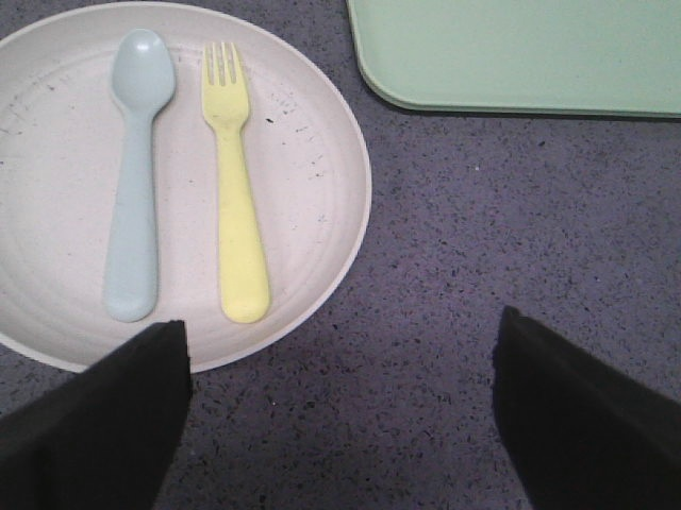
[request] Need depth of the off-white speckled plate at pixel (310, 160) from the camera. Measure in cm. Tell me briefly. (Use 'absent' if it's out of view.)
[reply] Somewhere near 28.8 cm.
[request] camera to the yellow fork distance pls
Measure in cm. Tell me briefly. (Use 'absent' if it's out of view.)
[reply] It's 26.3 cm away.
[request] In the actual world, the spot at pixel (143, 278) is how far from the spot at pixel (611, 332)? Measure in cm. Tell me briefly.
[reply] Around 24.1 cm, point to point.
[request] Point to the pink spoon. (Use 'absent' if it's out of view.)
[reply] absent
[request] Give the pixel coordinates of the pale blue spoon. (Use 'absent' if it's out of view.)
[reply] (136, 175)
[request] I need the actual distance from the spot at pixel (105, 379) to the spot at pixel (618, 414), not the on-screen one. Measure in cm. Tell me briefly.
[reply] The distance is about 7.8 cm.
